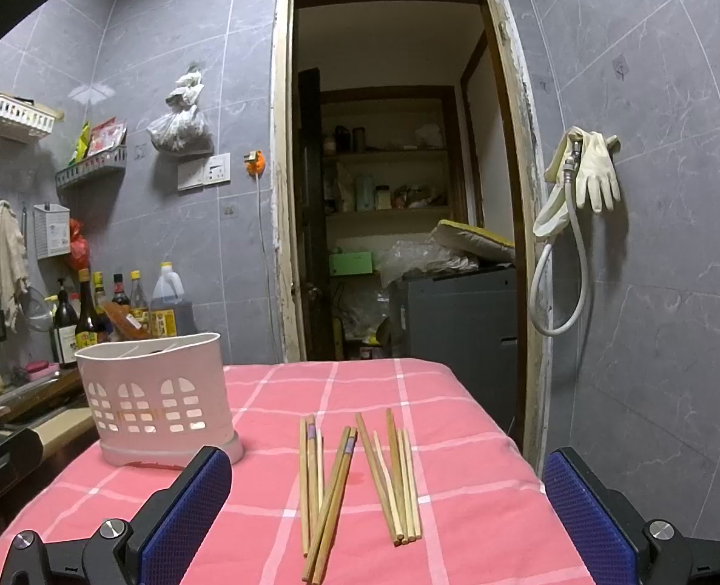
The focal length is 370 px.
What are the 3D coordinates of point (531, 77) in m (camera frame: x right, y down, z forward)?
(0.505, -0.686, 0.930)

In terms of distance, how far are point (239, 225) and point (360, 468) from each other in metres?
0.842

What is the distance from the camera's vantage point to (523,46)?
3.027 feet

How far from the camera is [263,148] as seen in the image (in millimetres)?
987

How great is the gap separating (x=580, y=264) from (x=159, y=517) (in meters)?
1.087

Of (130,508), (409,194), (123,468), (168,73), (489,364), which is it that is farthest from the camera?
(409,194)

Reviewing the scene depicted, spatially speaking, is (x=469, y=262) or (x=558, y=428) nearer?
(x=558, y=428)

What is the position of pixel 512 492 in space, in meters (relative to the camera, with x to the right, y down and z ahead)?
(0.117, 0.151, 0.238)

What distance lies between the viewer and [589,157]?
0.703m

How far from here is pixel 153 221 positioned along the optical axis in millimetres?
1003

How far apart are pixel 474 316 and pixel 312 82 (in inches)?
56.72

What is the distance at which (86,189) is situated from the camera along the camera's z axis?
1003mm

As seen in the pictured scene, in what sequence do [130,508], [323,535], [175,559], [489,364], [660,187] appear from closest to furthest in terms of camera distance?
[175,559]
[323,535]
[130,508]
[660,187]
[489,364]

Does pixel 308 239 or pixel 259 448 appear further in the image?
pixel 308 239

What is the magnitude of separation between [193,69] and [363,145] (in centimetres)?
140.7

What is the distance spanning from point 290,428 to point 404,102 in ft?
7.556

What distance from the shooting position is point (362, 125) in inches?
88.79

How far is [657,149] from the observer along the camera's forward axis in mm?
540

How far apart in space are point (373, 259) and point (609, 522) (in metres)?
2.171

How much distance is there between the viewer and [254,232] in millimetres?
1001

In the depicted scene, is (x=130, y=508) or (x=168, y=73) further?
(x=168, y=73)

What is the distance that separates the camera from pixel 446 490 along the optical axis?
257mm

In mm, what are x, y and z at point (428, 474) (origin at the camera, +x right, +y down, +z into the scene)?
(58, 156, 289)
